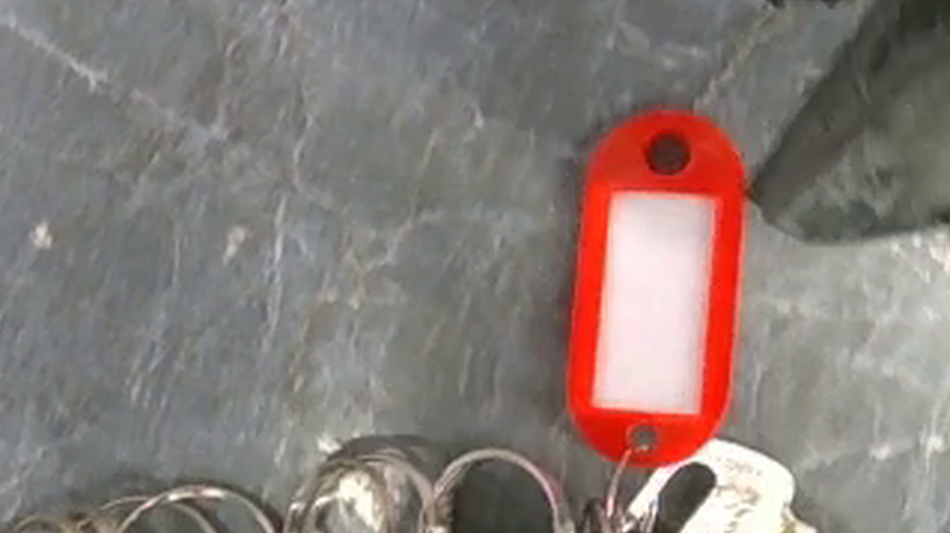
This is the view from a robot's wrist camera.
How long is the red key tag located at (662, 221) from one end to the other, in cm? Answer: 4.7
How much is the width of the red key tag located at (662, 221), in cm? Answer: 2.2
